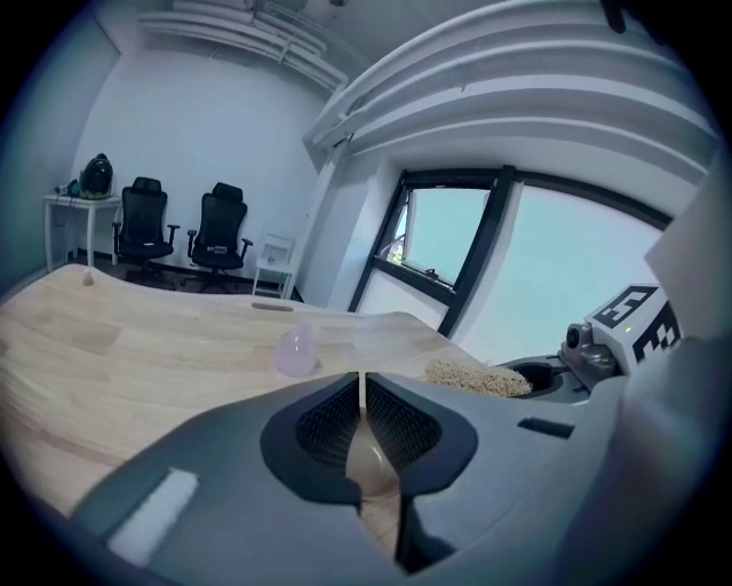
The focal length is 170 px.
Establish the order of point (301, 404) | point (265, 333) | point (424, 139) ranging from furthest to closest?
point (424, 139) → point (265, 333) → point (301, 404)

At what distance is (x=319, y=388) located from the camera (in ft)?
0.27

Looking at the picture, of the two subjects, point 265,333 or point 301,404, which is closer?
point 301,404

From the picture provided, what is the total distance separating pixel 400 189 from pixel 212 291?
2239mm

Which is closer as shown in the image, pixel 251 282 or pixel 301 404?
pixel 301 404

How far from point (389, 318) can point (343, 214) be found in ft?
4.34

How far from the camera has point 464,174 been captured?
1.02 metres

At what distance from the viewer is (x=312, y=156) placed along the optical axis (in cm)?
188.5

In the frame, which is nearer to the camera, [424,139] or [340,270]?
[424,139]

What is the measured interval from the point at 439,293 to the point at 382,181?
43.12 inches

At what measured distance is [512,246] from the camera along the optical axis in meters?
0.81

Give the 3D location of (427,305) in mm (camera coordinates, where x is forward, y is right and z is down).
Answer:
(1191, 443, 110)

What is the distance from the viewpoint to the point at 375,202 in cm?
145.1

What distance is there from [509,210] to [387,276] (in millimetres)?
1055

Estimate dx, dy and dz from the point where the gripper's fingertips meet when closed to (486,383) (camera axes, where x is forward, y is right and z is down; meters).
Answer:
(0.001, 0.088, 0.022)

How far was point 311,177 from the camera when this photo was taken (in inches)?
78.87

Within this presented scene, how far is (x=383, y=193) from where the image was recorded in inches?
57.36

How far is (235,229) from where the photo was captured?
1.64 m

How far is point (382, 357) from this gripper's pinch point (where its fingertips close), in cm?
34.7

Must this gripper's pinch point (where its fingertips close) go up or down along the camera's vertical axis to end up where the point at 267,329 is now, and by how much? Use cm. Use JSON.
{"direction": "down", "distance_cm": 3.8}

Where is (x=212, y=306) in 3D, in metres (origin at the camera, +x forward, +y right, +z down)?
(0.341, -0.372, 0.040)

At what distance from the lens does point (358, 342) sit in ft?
1.51

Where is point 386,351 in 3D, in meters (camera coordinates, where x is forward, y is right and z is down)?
(0.464, 0.058, 0.174)

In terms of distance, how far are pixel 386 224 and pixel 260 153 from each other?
1.74 m

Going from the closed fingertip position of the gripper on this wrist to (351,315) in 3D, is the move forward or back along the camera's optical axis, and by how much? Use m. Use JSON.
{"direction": "forward", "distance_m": 0.512}

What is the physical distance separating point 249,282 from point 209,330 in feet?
7.17

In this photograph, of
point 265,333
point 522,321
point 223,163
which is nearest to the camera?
point 265,333
